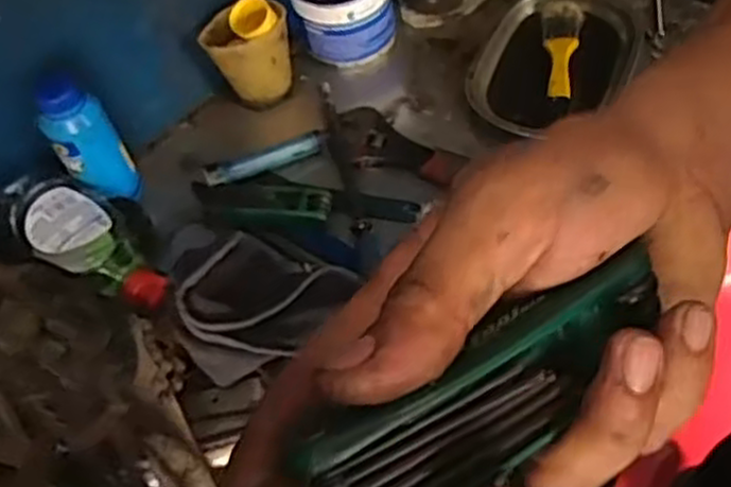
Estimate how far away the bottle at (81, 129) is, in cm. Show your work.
Edge pixels: (49, 77), (129, 200)
Actual size ~ 12.6 cm
Size in pixels = sqrt((129 - 49)**2 + (200 - 77)**2) = 147 px
Focal length ~ 800 px
Distance from the camera = focal length * actual size / size in pixels = 800 * 12.6 / 147 = 68.6 cm
